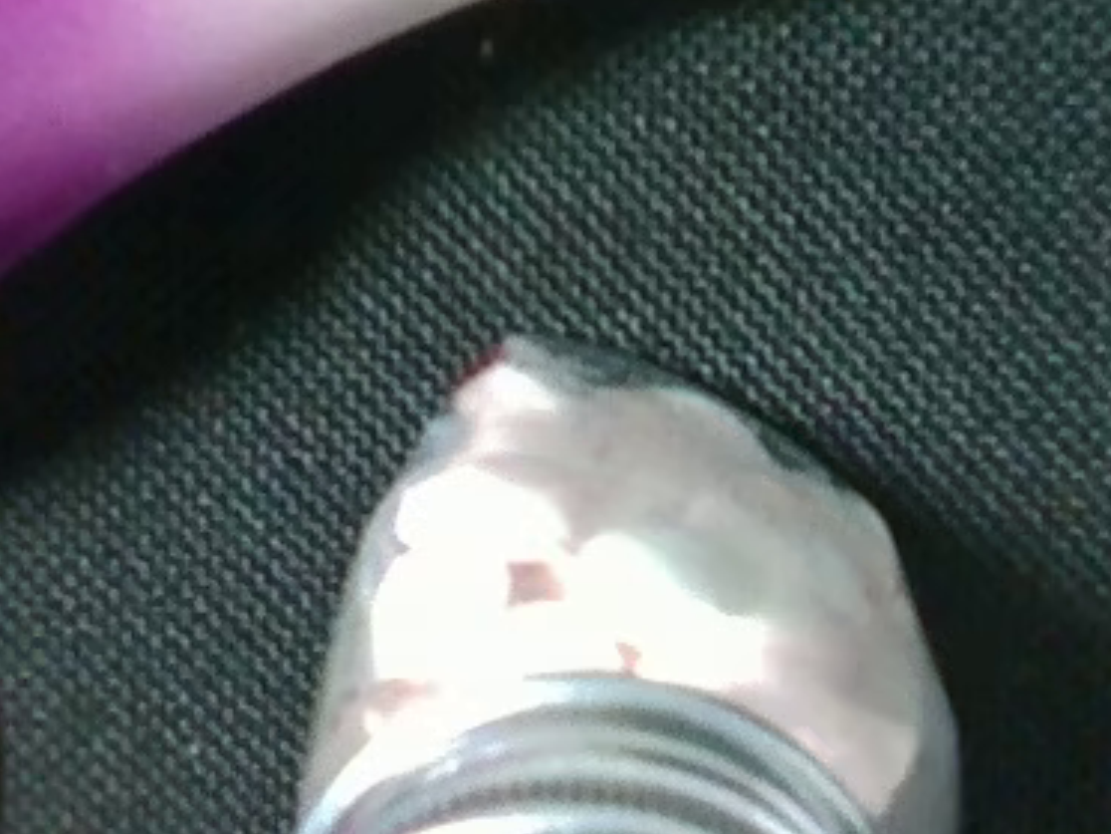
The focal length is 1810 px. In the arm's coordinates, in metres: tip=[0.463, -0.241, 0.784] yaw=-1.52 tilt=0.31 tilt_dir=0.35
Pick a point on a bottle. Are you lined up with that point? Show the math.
Bottle: pixel (634, 686)
Going straight down, the gripper lands at: (679, 498)
Error right in the picture ≈ -0.001 m
Error up in the picture ≈ 0.009 m (measured parallel to the ground, though from here the point appears below the landing spot)
Picture right, in the arm's axes = (cos(yaw), sin(yaw)) = (cos(-1.52), sin(-1.52)) = (0.051, -0.999)
Picture up, in the arm's axes = (-sin(yaw), cos(yaw)) = (0.999, 0.051)
Move = error right * picture right + error up * picture up = -0.001 * (0.051, -0.999) + 0.009 * (0.999, 0.051) = (0.009, 0.001) m
Goal = tip + move = (0.463, -0.241) + (0.009, 0.001) = (0.472, -0.240) m
Distance to move = sqrt(0.009^2 + 0.001^2) = 0.009 m
Lined up (within 0.02 m)? 0.009 < 0.02, so yes
